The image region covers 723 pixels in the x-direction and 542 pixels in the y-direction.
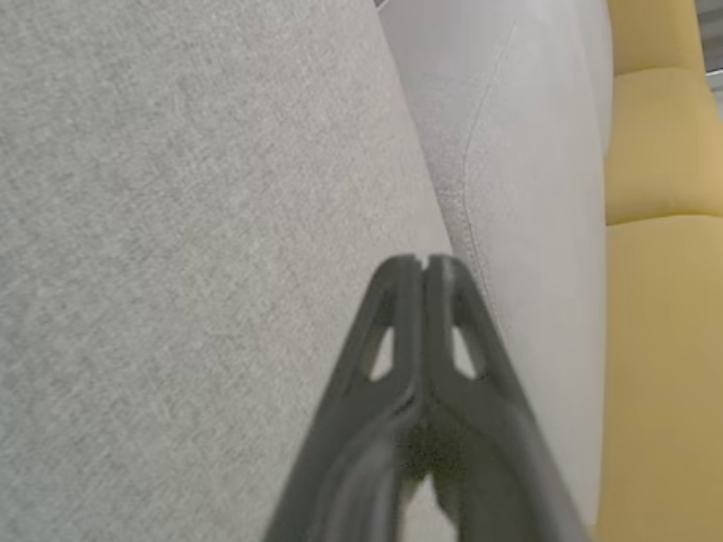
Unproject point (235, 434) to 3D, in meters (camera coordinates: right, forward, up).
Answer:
(-0.031, 0.198, -0.040)

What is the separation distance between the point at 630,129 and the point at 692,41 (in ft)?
2.43

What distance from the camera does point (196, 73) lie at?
8.04 inches

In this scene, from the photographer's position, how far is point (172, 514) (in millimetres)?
173

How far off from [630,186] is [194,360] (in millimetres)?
1752

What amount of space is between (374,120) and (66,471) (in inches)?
8.32

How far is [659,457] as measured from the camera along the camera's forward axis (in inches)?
40.72

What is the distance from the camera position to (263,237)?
0.724ft

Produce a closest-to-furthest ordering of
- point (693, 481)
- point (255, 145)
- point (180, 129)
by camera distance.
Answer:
point (180, 129), point (255, 145), point (693, 481)

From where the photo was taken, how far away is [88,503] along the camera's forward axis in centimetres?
15.4

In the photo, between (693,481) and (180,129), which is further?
(693,481)

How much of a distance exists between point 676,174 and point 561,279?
1153 mm

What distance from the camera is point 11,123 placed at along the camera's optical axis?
0.15 meters

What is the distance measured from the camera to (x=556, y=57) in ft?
3.50

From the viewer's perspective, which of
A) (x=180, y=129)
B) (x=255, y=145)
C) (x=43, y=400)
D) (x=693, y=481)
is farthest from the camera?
(x=693, y=481)

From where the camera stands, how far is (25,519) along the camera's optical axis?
0.463 feet

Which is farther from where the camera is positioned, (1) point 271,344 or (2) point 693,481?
(2) point 693,481

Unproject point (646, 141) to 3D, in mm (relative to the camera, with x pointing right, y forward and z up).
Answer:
(769, 2008, 350)

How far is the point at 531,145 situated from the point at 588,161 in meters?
0.42

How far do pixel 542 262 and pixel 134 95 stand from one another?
594 mm

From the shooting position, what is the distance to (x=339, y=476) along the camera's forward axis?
0.07 m

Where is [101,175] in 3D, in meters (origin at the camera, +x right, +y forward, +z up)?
(-0.055, 0.167, 0.021)
